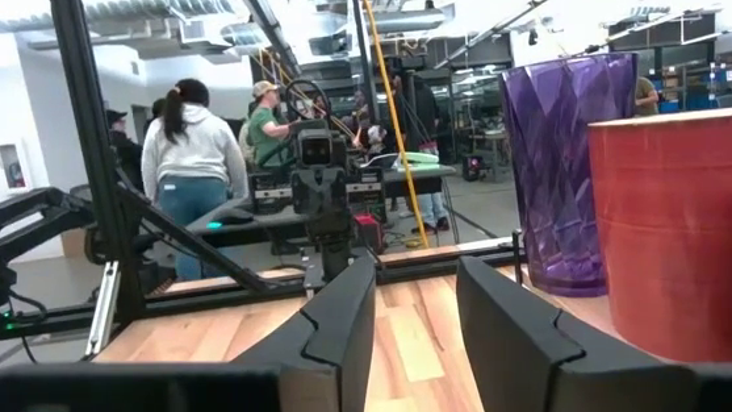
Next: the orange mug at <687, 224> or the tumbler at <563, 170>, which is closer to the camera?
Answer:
orange mug
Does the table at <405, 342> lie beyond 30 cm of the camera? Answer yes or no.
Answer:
Yes
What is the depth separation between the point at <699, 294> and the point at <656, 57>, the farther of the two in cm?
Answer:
428.3
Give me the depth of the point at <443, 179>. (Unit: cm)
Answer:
123.4
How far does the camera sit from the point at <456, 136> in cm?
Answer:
516.5
